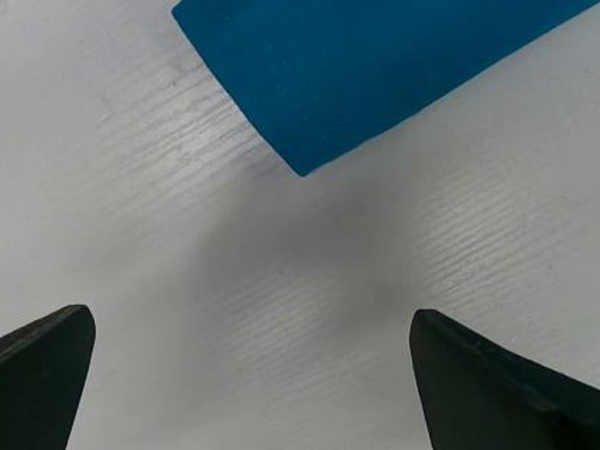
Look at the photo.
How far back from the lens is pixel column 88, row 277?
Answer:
21.6cm.
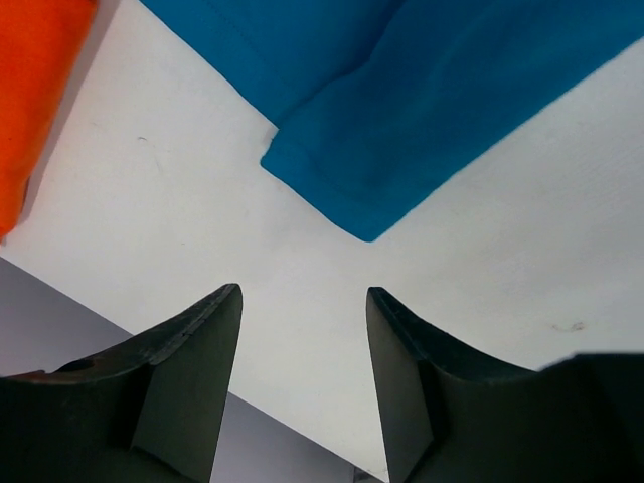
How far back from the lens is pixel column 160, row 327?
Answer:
10.0cm.
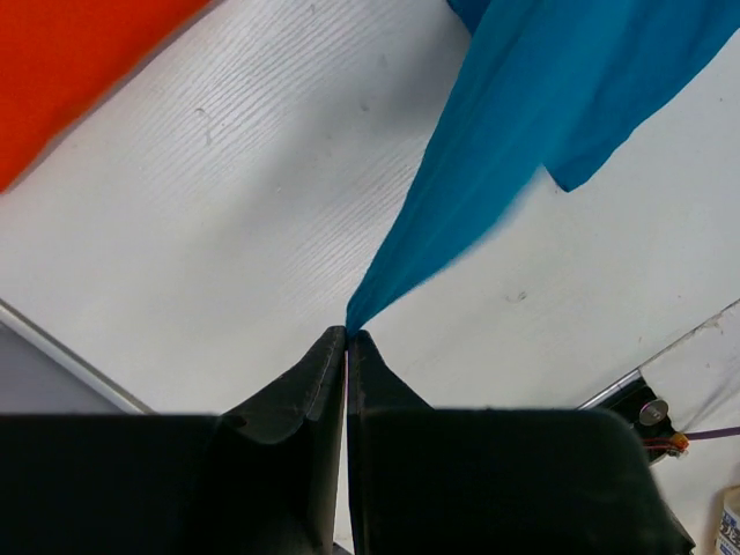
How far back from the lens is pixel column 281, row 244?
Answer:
32.1cm.
